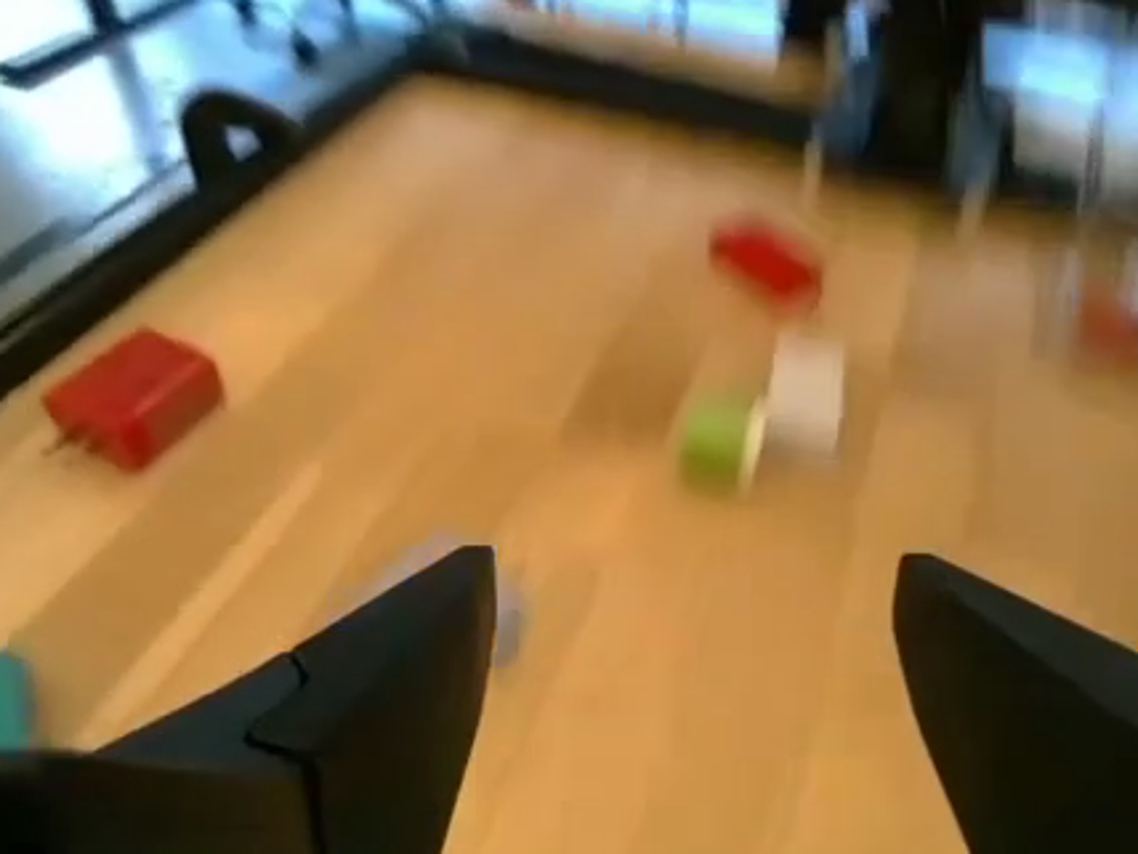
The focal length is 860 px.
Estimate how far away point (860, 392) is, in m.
0.436
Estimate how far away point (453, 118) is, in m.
0.608
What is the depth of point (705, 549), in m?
0.361
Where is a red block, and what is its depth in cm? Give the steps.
Pixel: (134, 400)
Endpoints: (75, 444), (204, 354)
Span in pixels = √((204 - 75)² + (444 - 354)²) = 157 px
Real span ≈ 6.4 cm
Depth = focal length × real span / span in pixels = 860 × 6.4 / 157 = 35.1 cm
